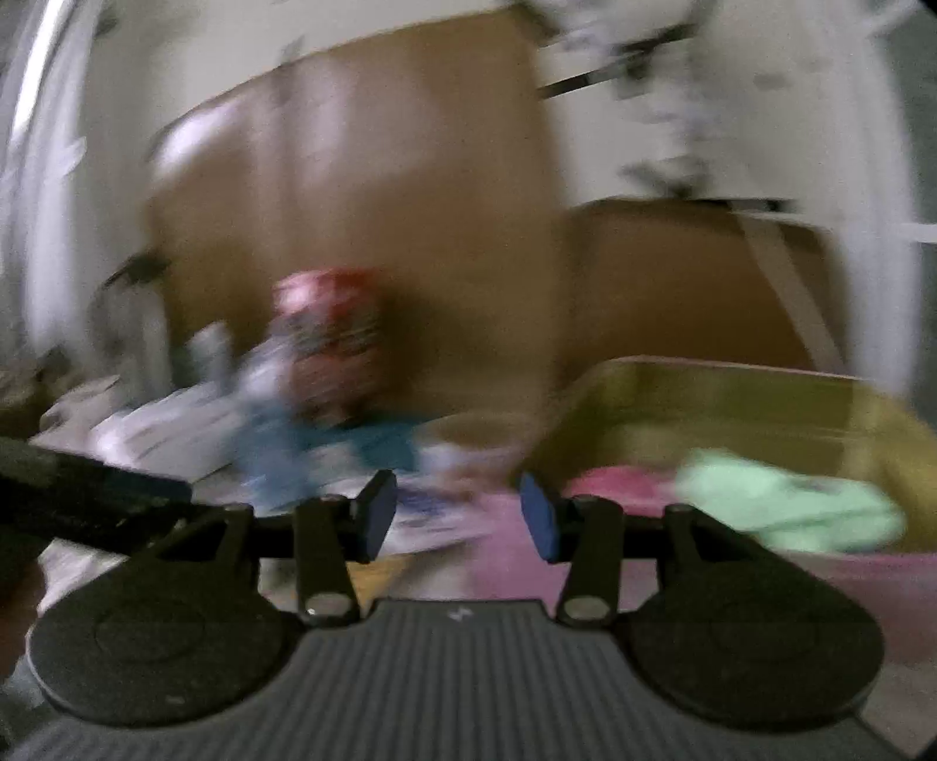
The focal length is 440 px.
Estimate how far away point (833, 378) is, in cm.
30.5
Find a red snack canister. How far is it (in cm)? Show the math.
Pixel: (327, 310)
Opposite edges: (323, 269), (342, 423)
Size in the image = sqrt((342 - 323)**2 + (423 - 269)**2) = 155 px
Physical size ~ 17.9 cm
Depth = focal length * physical size / size in the image = 440 * 17.9 / 155 = 50.8 cm
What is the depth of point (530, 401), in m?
0.540
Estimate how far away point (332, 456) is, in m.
0.379
